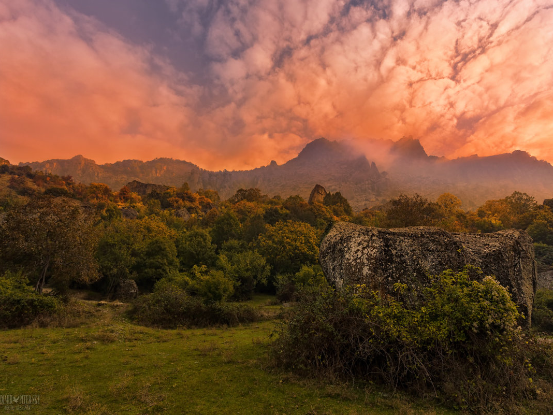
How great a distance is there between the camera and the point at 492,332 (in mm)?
6073

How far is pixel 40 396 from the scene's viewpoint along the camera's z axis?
6.00 metres

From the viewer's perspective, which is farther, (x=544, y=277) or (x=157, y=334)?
(x=544, y=277)

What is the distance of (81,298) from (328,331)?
27.7m

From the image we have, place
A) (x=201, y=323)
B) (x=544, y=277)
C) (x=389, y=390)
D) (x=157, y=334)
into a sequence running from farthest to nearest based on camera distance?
(x=544, y=277) → (x=201, y=323) → (x=157, y=334) → (x=389, y=390)

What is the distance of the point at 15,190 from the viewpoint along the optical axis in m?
73.8

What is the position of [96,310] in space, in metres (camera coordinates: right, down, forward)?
(-13.23, 7.55, 18.37)

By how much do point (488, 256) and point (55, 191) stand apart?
91314 millimetres

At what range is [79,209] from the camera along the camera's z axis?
19.8 m

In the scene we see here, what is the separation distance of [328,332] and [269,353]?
2541 mm

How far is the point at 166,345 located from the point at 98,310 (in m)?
10.6

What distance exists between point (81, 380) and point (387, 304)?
9112 millimetres

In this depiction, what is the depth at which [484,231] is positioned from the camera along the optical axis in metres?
51.5

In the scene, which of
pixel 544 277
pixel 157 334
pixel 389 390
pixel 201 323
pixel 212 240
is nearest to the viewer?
pixel 389 390

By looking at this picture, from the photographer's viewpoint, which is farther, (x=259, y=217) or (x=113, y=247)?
(x=259, y=217)

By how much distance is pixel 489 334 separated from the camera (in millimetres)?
5824

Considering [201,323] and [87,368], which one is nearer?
[87,368]

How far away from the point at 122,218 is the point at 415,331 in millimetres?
54869

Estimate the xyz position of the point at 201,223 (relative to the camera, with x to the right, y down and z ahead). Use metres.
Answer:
(-19.19, 4.22, 63.91)

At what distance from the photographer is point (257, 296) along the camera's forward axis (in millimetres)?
32752

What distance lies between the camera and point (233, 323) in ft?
57.7

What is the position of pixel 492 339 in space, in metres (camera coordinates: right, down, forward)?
(5.35, 3.28, 6.02)

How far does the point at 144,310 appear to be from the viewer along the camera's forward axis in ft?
57.3
